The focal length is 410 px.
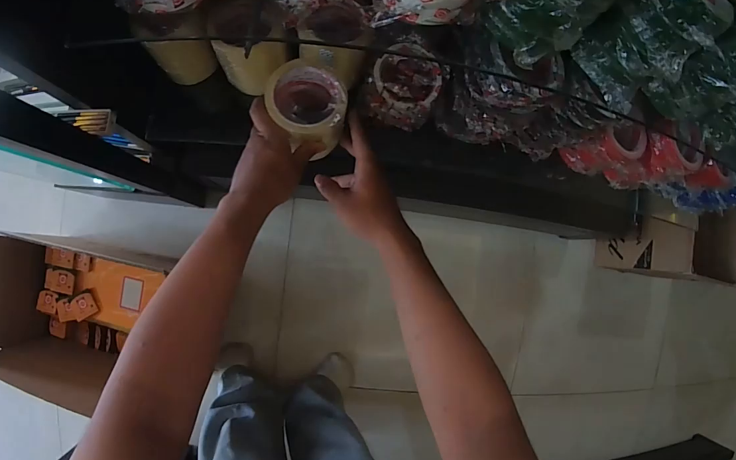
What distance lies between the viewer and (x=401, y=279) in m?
0.424

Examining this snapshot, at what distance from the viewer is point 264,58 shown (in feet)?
1.607

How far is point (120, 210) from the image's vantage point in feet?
3.744

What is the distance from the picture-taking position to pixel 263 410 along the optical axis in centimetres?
94.6

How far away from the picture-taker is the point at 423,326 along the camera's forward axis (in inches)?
15.62

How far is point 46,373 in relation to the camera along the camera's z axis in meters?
0.664

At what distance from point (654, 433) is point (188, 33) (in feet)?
6.994

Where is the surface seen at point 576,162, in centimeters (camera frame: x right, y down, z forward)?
(35.9, -11.7, 62.2)

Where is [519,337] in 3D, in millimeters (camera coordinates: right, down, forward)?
(517, 344, 1256)

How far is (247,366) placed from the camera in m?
1.078

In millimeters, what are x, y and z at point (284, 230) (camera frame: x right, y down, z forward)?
(-241, 2, 1163)

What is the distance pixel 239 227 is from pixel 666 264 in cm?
123.3

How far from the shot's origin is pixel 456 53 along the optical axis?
20.02 inches

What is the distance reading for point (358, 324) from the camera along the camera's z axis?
3.888 feet

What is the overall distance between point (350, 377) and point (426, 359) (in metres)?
0.841
